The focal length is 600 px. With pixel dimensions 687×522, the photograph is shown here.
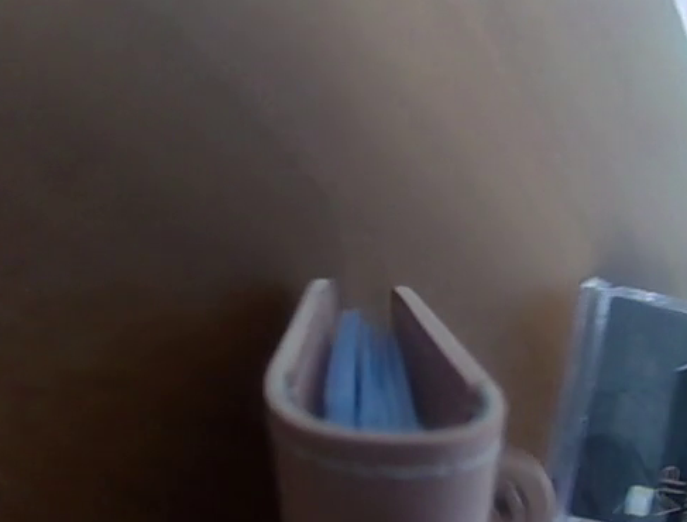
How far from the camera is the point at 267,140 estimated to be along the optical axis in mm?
117

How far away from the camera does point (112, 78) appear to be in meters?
0.093

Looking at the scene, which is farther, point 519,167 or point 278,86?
point 519,167

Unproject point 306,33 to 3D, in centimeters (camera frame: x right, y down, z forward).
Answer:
(-0.9, -5.0, 12.3)

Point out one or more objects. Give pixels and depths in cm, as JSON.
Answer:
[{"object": "pink card holder", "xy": [388, 502], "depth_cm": 4.4}]

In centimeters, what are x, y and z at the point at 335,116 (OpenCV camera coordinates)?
(-0.2, -3.2, 12.9)

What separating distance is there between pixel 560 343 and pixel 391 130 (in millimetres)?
114

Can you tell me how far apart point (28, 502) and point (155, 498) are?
1.00 inches

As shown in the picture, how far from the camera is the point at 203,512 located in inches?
4.18

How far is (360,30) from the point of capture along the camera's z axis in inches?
5.28

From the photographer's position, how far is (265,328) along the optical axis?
11.8 centimetres

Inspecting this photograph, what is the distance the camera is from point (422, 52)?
150 mm

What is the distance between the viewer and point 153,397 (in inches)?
3.94

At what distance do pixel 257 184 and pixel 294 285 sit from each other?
0.022 meters

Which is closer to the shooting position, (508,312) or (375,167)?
(375,167)

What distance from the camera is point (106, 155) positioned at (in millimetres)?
94

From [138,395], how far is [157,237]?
2.8cm

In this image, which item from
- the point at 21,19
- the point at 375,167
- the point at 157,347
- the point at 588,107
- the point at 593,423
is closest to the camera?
the point at 21,19
